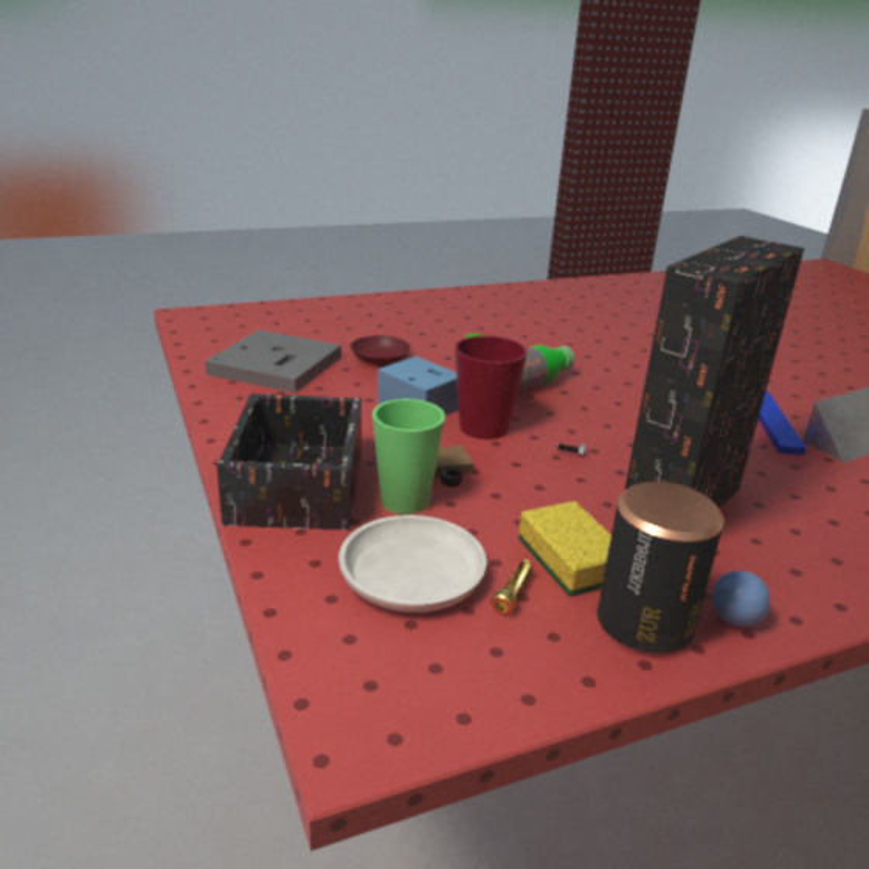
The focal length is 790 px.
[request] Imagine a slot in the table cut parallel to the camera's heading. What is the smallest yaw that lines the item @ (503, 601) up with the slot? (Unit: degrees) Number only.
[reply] 24
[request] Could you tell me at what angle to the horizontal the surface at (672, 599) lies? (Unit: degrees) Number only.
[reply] 90
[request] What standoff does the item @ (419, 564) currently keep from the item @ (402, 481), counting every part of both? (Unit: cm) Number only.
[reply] 2.8
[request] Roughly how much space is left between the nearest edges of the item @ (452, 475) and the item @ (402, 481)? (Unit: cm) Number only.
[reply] 2.6
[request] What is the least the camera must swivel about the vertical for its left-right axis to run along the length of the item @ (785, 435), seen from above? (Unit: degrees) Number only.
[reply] 84
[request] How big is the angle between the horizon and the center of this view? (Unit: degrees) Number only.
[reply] 28
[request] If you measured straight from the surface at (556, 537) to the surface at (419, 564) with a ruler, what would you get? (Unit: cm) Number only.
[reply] 11.6
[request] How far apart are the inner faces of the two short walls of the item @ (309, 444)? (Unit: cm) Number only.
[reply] 12.9
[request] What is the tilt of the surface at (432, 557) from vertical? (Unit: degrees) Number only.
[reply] 90
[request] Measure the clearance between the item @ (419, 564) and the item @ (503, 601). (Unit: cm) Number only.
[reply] 1.5
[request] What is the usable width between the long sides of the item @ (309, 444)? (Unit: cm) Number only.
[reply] 9.6
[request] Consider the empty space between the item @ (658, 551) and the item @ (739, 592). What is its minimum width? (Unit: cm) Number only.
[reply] 1.7
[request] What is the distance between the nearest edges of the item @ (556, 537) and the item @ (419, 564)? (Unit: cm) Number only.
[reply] 4.8
